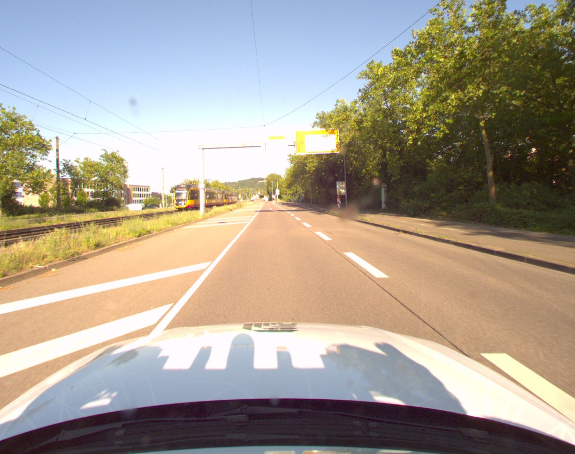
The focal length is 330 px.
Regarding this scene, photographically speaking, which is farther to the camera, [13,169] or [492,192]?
[13,169]

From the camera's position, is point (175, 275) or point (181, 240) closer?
point (175, 275)

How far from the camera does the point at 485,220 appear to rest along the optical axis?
1580 centimetres

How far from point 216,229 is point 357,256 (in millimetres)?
9734

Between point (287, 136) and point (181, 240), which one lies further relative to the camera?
point (287, 136)

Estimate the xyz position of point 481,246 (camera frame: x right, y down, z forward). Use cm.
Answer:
(536, 50, 975)

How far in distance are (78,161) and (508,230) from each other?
56.9 m

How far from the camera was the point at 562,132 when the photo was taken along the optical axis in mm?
26779

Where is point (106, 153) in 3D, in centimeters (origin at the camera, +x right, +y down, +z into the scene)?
(-3462, -1369, 6036)

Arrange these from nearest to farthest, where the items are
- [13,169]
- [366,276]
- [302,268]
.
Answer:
1. [366,276]
2. [302,268]
3. [13,169]

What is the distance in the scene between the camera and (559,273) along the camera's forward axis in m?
6.89

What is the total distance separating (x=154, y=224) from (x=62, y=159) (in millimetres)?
46799

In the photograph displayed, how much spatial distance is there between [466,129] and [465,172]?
5401 millimetres

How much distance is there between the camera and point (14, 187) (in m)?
40.8

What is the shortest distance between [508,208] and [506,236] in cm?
437

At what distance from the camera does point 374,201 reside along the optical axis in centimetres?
3191

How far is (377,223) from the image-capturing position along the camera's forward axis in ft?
60.7

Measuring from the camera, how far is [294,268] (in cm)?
732

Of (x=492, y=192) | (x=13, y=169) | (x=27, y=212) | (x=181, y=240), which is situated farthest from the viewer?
(x=27, y=212)

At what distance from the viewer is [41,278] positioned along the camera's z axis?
6.27 meters

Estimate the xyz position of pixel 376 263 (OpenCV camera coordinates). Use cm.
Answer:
(202, 80, 794)

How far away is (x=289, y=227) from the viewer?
1773cm

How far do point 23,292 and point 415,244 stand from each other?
1017cm
